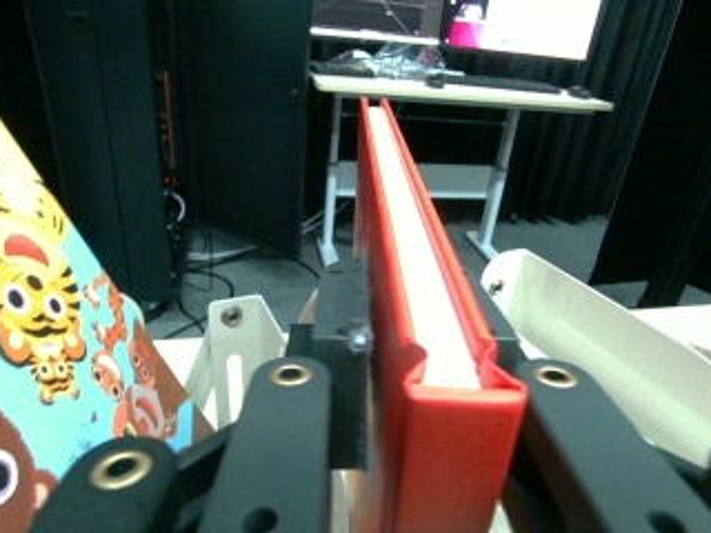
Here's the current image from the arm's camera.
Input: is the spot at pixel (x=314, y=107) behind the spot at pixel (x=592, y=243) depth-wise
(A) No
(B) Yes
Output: A
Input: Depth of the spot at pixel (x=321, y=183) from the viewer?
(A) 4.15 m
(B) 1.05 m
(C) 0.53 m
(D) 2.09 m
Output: D
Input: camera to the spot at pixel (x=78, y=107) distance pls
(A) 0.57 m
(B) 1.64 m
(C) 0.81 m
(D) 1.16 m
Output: D
